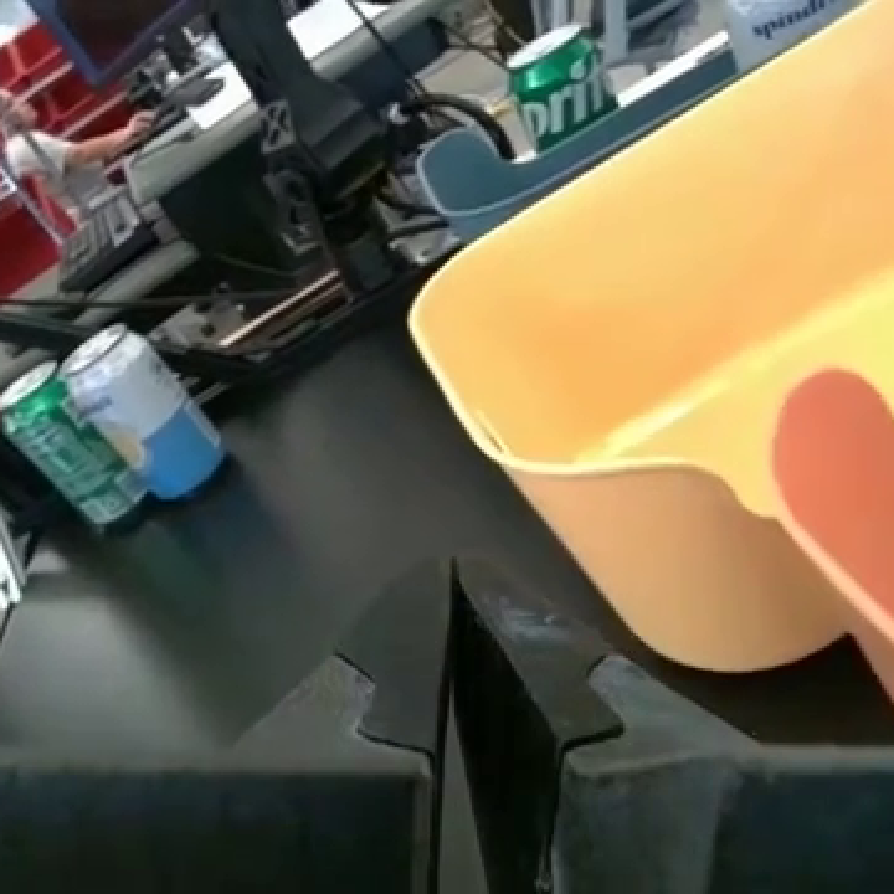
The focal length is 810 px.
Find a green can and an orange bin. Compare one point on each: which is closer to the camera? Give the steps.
Green can: pixel (65, 445), depth ≈ 57.3 cm
Orange bin: pixel (855, 222), depth ≈ 36.1 cm
Compare the depths: 36.1 < 57.3
Closer to the camera: orange bin
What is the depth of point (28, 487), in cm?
69.1
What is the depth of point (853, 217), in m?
0.360
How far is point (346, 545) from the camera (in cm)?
44.3
